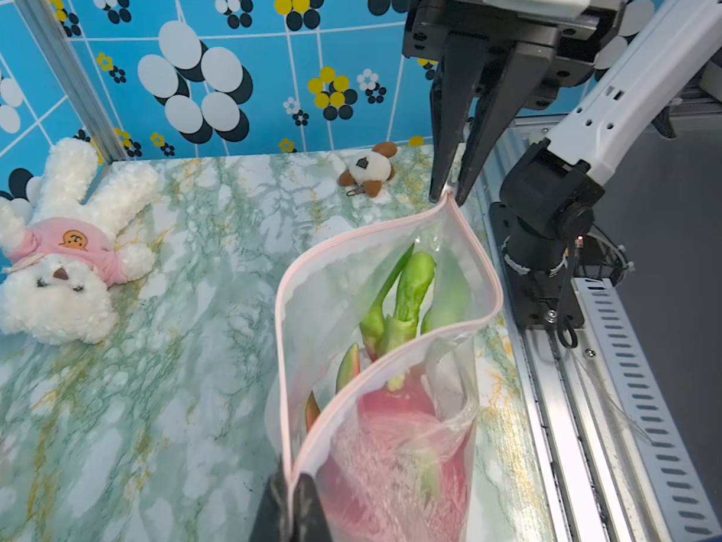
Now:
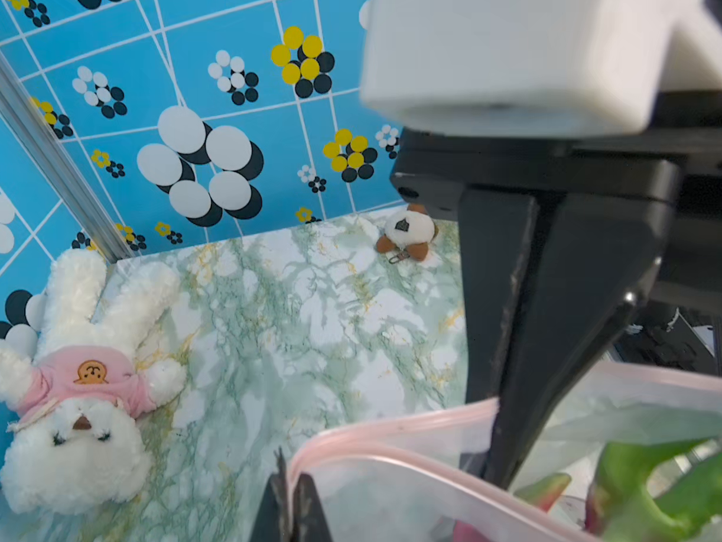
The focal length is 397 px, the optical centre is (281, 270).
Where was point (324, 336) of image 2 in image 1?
[276, 245]
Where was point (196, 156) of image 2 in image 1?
[191, 73]
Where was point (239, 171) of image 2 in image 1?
[230, 94]
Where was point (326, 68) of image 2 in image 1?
[316, 4]
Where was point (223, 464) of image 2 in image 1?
[173, 329]
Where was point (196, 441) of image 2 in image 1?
[155, 310]
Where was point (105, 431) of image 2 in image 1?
[79, 284]
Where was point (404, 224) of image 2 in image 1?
[364, 162]
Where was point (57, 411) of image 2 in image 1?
[42, 261]
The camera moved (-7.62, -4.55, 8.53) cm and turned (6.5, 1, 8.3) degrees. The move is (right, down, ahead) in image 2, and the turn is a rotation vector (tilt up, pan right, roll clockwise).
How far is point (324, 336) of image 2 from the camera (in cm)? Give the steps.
Match in image 1: (276, 245)
Lens distortion: small
Corrected for the turn = (276, 245) rotated by (-6.5, -1, -8.3) degrees = (269, 291)
Parallax in x = 269 - 324 = -55 px
Pixels from centre = 269 - 281 = -12 px
Depth = (focal length × move right - pixels from centre × move ahead) / parallax = (397 × (-7.62) - (-12) × 8.53) / (-55) = (-3025.14 - (-102.36)) / (-55) = -2922.78 / (-55) = 53.1 cm
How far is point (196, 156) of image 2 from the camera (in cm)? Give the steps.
Match in image 1: (191, 73)
Lens distortion: small, but non-square pixels can throw off triangulation
Depth by eye ≈ 69.1 cm
